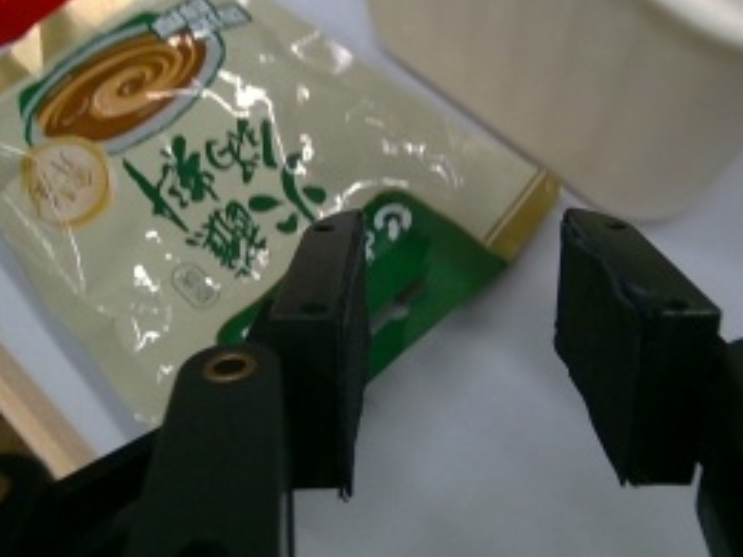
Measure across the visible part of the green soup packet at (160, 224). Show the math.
Real span ≈ 13.0 cm
Opposite edges: (57, 319), (348, 53)
Apparent span = √((348 − 57)² + (319 − 53)²) = 394 px
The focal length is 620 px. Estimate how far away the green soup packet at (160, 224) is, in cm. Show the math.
Distance from the camera = focal length × real span / apparent span = 620 × 13.0 / 394 = 20.5 cm
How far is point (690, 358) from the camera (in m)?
0.071
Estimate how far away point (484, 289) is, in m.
0.187
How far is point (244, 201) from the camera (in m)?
0.195
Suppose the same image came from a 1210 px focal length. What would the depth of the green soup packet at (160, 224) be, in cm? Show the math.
Distance from the camera = focal length × real span / apparent span = 1210 × 13.0 / 394 = 39.9 cm
